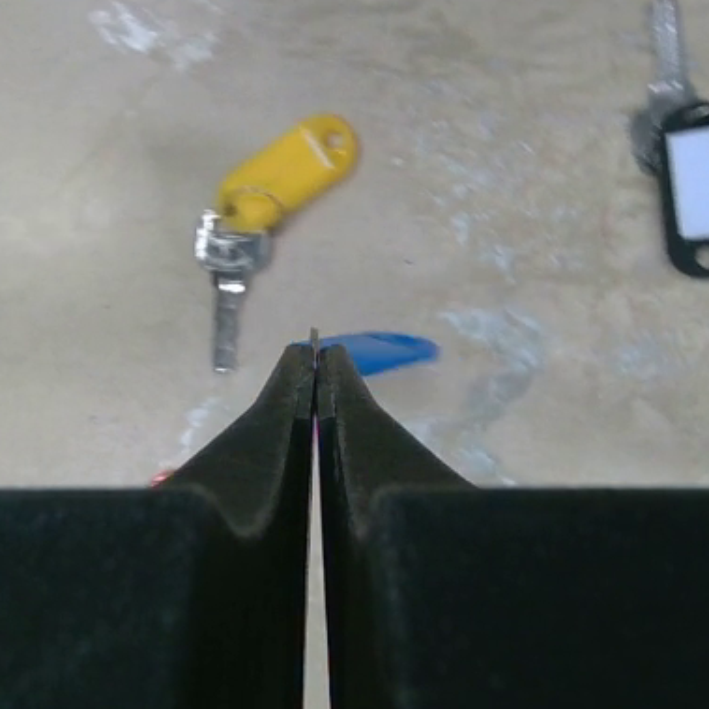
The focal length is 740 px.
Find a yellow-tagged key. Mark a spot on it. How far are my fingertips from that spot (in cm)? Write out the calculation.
Where the fingertips would meet: pixel (315, 359), depth ≈ 15.0 cm
Yellow-tagged key: pixel (294, 169), depth ≈ 23.0 cm
Forward = object depth − fingertip depth = 23.0 − 15.0 = 8.0 cm
Right of the fingertips ≈ -0.7 cm
Down from the fingertips ≈ -5.1 cm
Straight-line distance = √(forward² + right² + down²) = √(8.0² + (-0.7)² + (-5.1)²) = 9.5 cm
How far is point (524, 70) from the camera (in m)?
0.22
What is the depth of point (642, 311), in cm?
21.1
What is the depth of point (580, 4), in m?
0.22
